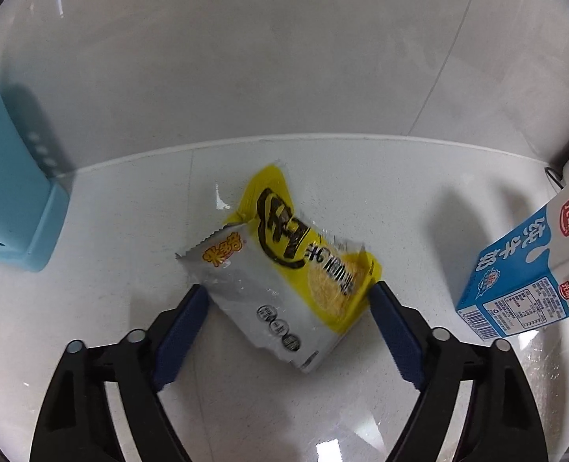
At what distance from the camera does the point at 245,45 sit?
0.103 m

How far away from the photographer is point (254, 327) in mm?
104

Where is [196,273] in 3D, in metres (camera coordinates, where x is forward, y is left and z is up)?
(0.115, 0.044, -0.021)

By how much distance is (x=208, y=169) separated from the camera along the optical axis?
0.153 meters

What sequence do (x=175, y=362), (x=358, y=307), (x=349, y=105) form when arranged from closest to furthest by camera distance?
(x=175, y=362) < (x=358, y=307) < (x=349, y=105)

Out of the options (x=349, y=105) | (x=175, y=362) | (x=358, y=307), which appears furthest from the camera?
(x=349, y=105)

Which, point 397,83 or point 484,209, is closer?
point 397,83

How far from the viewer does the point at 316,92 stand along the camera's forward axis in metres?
0.142

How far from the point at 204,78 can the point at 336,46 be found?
0.264ft

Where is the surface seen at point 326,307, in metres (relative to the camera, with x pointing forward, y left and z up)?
(0.105, -0.019, -0.035)

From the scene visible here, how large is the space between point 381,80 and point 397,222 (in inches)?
3.95

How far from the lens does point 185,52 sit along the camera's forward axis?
98 millimetres

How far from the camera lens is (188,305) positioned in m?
0.092

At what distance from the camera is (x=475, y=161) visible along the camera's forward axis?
0.640 feet

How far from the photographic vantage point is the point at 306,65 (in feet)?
0.400

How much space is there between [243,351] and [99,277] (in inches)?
3.77

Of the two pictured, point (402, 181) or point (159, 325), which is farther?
point (402, 181)

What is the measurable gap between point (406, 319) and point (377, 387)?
0.051 metres

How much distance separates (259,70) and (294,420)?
0.619ft

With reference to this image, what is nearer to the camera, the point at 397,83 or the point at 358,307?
the point at 358,307

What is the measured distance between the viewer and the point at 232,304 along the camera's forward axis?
0.355ft

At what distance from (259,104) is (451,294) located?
0.176m

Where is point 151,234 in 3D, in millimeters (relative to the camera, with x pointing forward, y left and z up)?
(128, 79, -2)
